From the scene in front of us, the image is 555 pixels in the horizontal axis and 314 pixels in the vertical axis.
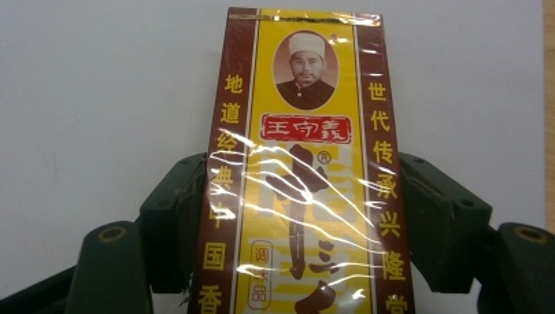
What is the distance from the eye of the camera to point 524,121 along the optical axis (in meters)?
0.132

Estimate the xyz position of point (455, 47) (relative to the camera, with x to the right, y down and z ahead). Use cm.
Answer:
(8.5, -5.2, 14.3)

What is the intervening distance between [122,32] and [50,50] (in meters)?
0.033

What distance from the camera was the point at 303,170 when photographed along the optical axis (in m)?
0.080

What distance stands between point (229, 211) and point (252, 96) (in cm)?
3.5

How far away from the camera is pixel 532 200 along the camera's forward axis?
0.121m

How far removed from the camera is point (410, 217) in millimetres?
78

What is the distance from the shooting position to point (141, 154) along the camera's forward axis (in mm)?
117

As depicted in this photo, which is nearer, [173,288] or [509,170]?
[173,288]

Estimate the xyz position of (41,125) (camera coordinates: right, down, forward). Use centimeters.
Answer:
(-9.7, -1.3, 12.0)

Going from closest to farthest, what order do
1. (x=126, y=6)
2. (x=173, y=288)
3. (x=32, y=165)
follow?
(x=173, y=288) → (x=32, y=165) → (x=126, y=6)

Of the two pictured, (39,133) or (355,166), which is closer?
(355,166)

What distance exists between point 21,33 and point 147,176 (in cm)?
9.8

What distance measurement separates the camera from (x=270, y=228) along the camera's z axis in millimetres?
74

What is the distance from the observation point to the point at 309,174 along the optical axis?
0.262ft

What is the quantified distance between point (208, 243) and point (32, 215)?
0.081 m

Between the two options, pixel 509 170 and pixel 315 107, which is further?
pixel 509 170

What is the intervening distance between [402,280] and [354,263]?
12 mm

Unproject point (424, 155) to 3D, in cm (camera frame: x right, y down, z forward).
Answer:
(6.0, -0.1, 12.4)

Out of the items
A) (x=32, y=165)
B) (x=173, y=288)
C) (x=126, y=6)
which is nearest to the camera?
(x=173, y=288)

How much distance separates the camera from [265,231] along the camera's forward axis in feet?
0.244

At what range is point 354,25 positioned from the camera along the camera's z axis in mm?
99
